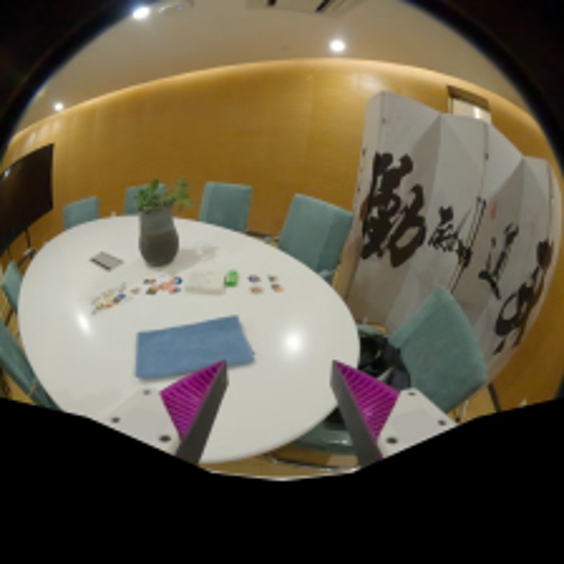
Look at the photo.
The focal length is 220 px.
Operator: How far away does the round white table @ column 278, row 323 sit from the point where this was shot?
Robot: Depth: 72.1 centimeters.
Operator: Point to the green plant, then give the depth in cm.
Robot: column 152, row 195, 76.0 centimeters
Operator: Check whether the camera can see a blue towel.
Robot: yep
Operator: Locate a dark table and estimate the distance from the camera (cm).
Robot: I can't tell, because I don't see any dark table.
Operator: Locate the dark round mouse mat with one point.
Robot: I'd need a view that shows the dark round mouse mat, and this one doesn't.
